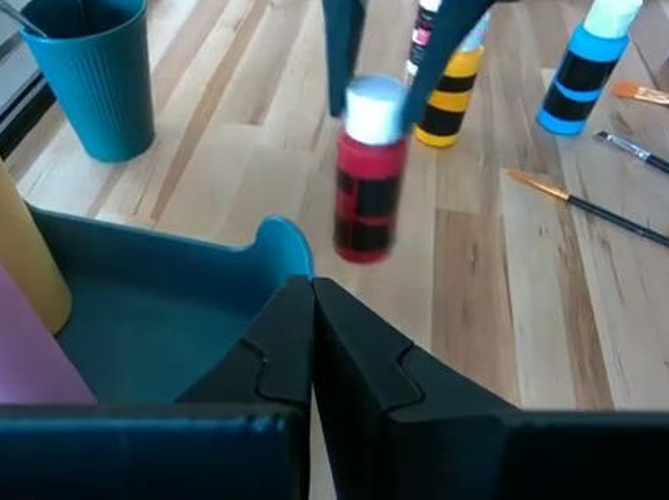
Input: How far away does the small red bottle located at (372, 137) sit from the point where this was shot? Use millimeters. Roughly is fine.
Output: 223
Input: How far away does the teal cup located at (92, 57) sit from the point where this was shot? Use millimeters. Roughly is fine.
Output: 308
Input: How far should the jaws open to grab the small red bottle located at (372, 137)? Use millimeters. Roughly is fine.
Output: 30
